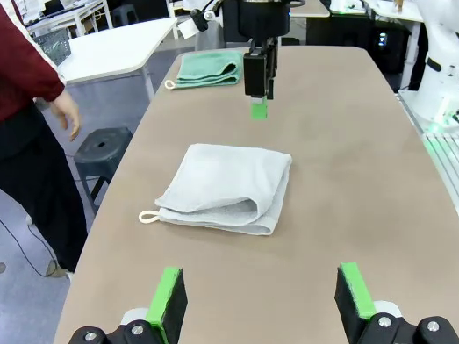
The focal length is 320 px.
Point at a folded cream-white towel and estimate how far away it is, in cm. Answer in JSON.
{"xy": [223, 190], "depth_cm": 51.1}
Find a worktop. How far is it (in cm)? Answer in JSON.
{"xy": [349, 236], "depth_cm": 43.9}
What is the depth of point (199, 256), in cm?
42.7
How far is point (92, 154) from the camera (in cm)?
136.7
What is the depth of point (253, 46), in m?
0.40
